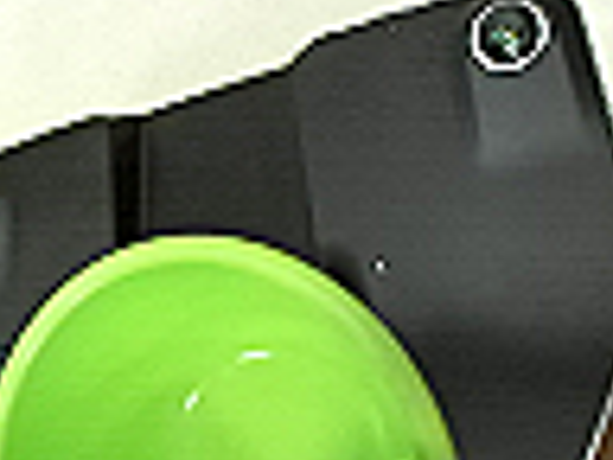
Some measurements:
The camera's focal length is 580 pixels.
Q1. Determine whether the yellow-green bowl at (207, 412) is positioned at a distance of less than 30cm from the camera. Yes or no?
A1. yes

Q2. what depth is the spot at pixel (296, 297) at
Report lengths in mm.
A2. around 150mm

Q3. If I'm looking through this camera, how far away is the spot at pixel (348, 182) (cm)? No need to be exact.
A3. around 44cm

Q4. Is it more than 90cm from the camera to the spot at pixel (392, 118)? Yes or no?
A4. no

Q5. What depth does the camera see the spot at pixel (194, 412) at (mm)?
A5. around 174mm

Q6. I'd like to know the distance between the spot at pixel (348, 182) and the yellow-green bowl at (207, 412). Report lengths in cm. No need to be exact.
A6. around 29cm

